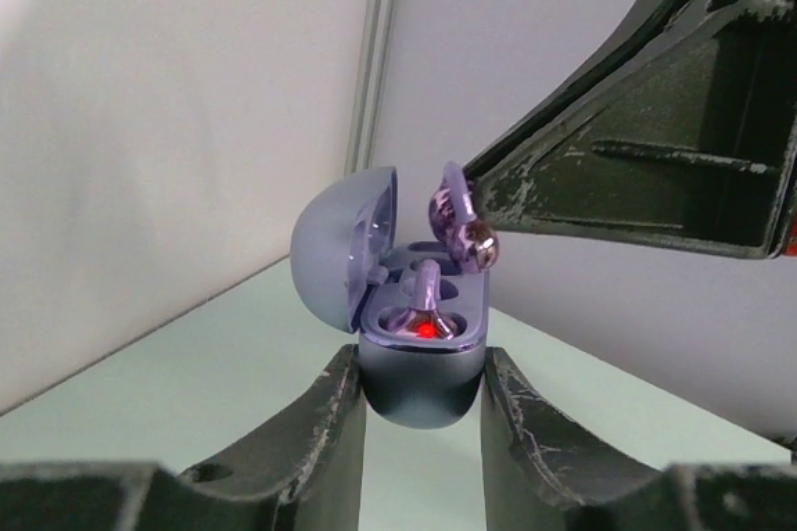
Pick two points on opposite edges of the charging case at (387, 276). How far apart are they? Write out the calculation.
Actual size ≈ 5.6 cm
Edge pixels: (329, 187), (471, 403)
Size in the image = √((471 - 329)² + (403 - 187)²) = 258 px
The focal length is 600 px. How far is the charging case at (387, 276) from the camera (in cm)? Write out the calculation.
Distance from the camera = focal length · actual size / size in the image = 600 · 5.6 / 258 = 13.0 cm
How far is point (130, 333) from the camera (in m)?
0.661
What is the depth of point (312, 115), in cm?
79.4
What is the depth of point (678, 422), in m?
0.737
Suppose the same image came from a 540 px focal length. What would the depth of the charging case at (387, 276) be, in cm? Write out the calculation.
Distance from the camera = focal length · actual size / size in the image = 540 · 5.6 / 258 = 11.7 cm
